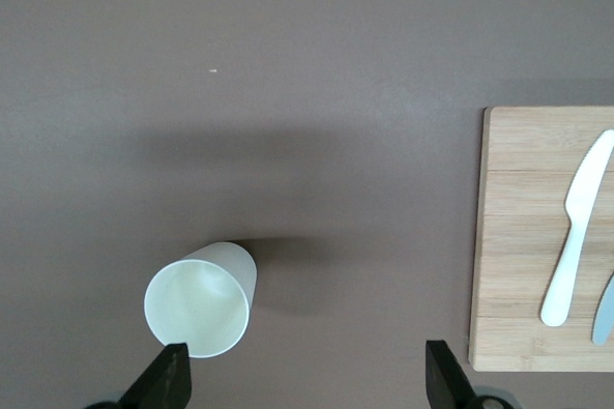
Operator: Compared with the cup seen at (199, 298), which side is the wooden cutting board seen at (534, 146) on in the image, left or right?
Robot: right
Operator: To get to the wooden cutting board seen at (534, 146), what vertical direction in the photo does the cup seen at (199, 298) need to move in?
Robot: up
